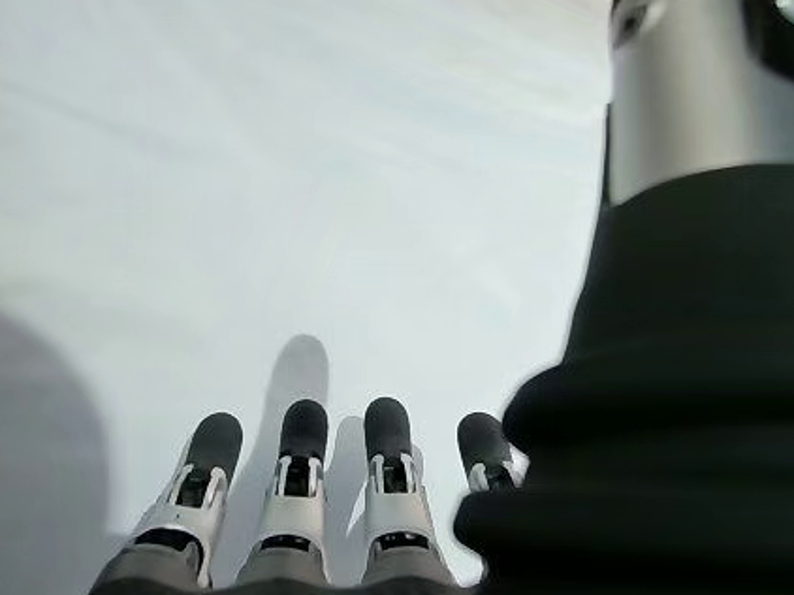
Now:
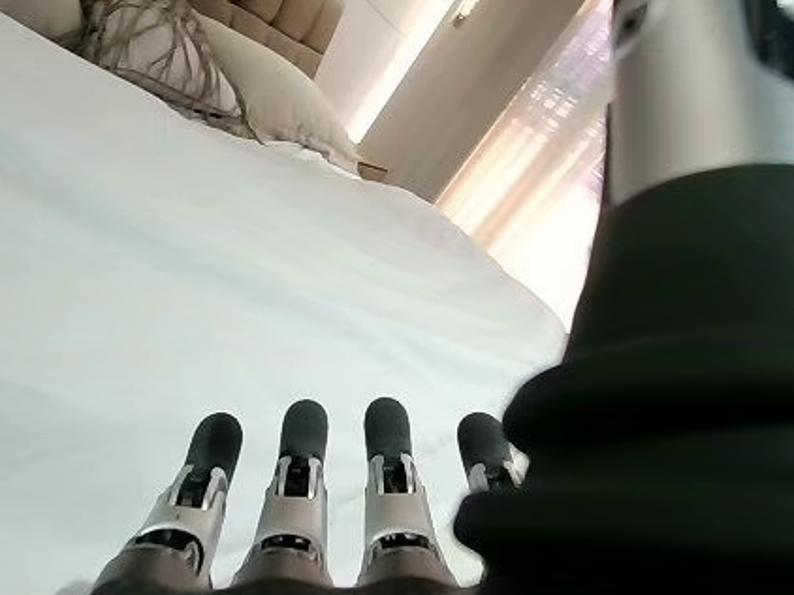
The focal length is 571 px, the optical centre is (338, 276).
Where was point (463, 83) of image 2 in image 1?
out of view
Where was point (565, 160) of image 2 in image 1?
out of view
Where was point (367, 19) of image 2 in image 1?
out of view
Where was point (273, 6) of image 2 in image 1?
out of view
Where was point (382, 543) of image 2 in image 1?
on the gripper
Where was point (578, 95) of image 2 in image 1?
out of view
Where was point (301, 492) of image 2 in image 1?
on the gripper
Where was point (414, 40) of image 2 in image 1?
out of view
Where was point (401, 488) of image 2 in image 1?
on the gripper
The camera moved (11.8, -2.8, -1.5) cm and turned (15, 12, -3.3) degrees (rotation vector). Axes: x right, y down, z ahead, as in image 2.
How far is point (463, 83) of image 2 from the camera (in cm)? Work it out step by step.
Same point in image 1: out of view, so can't triangulate
Depth by eye ≈ 269.1 cm
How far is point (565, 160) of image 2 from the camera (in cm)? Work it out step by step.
Same point in image 1: out of view, so can't triangulate
Depth by eye ≈ 269.1 cm
